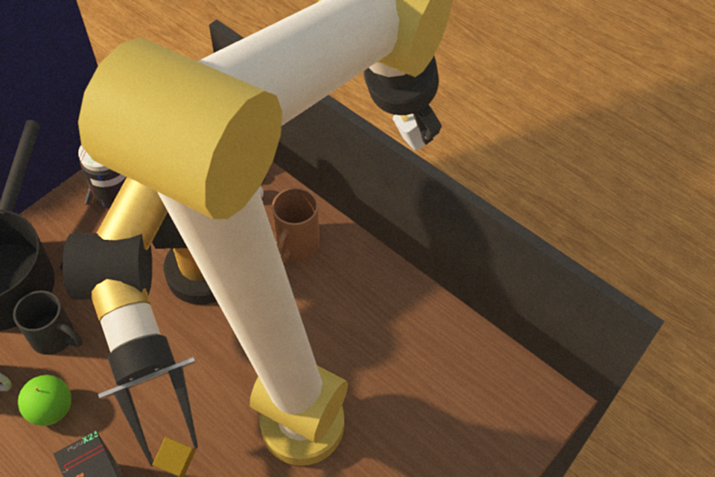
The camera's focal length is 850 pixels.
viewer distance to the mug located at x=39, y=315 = 4 feet.
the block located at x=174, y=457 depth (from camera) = 4 feet.
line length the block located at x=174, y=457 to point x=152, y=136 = 2 feet.
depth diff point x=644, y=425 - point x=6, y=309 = 3 feet.
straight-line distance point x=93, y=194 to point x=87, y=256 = 1 foot.
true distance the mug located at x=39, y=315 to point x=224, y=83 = 3 feet.
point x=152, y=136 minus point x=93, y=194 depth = -3 feet.
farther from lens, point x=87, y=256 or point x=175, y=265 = Point x=175, y=265.
